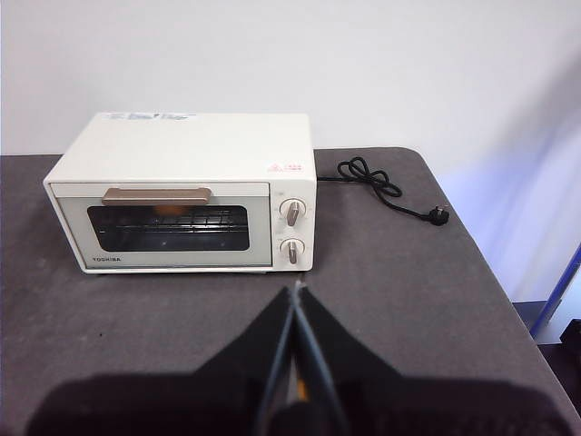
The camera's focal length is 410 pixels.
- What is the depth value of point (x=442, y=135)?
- 1045 mm
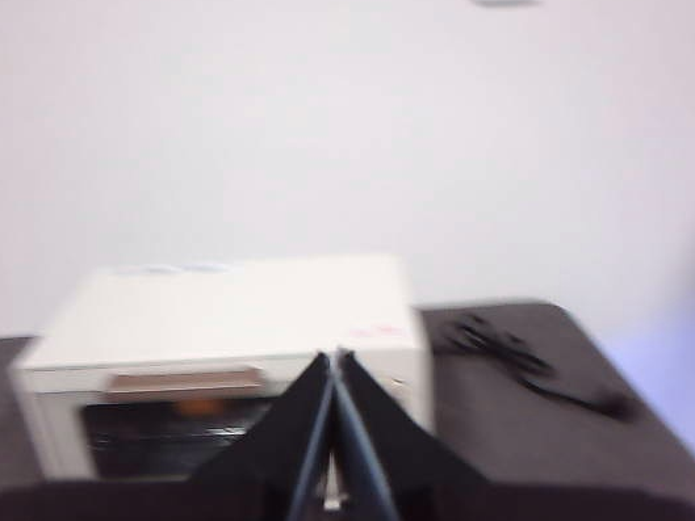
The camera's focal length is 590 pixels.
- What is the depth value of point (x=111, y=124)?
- 850 mm
